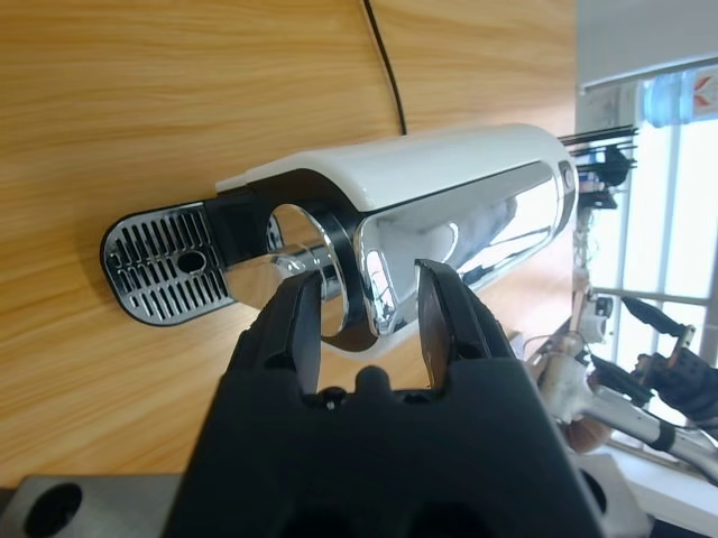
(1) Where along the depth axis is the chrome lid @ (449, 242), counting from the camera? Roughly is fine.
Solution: 15 centimeters
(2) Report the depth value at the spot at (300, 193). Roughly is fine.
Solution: 16 centimeters
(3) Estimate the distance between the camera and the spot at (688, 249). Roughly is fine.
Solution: 158 centimeters
